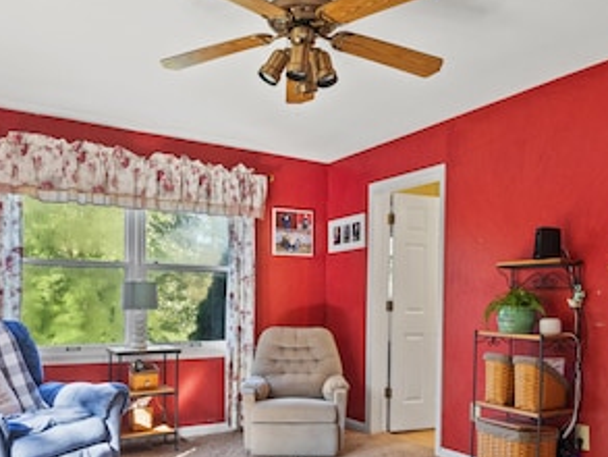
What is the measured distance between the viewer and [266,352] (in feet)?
15.3

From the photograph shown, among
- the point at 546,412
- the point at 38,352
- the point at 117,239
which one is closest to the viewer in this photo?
the point at 546,412

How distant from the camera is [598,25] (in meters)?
2.92

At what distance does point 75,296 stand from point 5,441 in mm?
1712

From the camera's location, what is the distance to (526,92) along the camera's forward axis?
3.79 meters

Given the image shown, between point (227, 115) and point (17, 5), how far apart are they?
66.0 inches

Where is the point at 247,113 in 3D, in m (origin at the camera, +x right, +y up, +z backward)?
(-0.38, 0.77, -4.22)

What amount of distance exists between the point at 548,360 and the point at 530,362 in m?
0.16

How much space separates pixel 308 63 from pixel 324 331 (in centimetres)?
272

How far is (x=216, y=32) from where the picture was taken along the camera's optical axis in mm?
3014

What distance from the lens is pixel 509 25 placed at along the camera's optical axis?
2.94 m

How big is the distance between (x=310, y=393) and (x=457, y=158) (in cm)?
206

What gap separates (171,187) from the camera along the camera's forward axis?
15.4 ft

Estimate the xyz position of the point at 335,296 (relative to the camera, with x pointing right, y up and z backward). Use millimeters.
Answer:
(284, -629, -5376)

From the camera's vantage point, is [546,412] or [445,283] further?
[445,283]

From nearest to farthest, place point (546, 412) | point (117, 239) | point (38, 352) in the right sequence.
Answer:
point (546, 412) < point (38, 352) < point (117, 239)

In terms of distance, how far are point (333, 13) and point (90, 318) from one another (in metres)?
3.07

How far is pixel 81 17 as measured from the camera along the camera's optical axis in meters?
2.90

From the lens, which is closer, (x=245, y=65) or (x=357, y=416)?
(x=245, y=65)

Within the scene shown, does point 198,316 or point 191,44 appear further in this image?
point 198,316

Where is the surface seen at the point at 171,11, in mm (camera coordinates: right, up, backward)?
(-596, 958, -2809)

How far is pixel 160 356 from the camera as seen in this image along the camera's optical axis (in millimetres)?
4572

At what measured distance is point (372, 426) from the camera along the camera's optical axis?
190 inches
